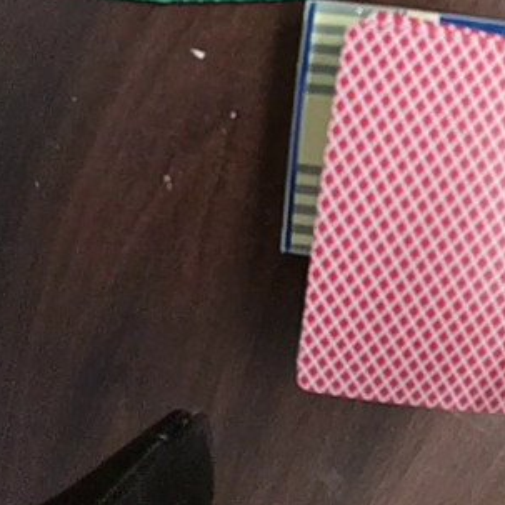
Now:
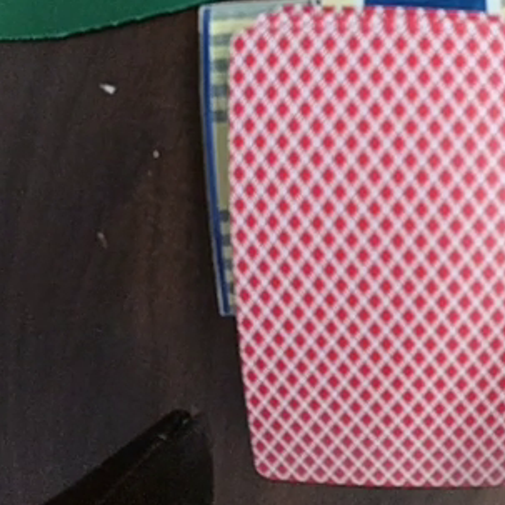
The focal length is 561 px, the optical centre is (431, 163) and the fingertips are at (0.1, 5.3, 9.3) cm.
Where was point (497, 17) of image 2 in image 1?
out of view
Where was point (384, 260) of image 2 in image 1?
[427, 222]
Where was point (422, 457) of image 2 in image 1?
[438, 380]
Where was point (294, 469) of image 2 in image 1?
[330, 383]
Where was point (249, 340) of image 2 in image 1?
[318, 265]
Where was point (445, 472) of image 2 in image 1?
[455, 396]
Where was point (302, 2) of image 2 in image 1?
[392, 11]
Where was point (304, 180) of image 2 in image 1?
[387, 143]
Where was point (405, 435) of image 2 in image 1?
[429, 360]
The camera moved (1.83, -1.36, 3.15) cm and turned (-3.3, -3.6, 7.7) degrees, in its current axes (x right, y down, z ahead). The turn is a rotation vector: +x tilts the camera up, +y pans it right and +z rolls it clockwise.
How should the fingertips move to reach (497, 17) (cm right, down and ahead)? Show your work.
Match in image 1: out of view, so can't triangulate
Depth: about 9.2 cm
Right of the camera = (x - centre x) * depth / focal length = (497 - 431) * 9.2 / 561 = 1.1 cm
Down from the camera = (y - centre y) * depth / focal length = (17 - 163) * 9.2 / 561 = -2.4 cm
Offset = (right, down, depth) - fingertips = (1.1, -2.4, 9.2) - (0.1, 5.3, 9.3) = (1.0, -7.7, -0.1) cm
Between the fingers? no
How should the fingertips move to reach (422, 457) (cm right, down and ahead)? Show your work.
Match in image 1: (438, 380)
Lens distortion: too large to triangulate
Depth: about 9.9 cm
Right of the camera: about -0.2 cm
Down from the camera: about 5.7 cm
Offset = (right, down, depth) - fingertips = (-0.2, 5.7, 9.9) - (0.1, 5.3, 9.3) = (-0.3, 0.4, 0.6) cm
Between the fingers? yes
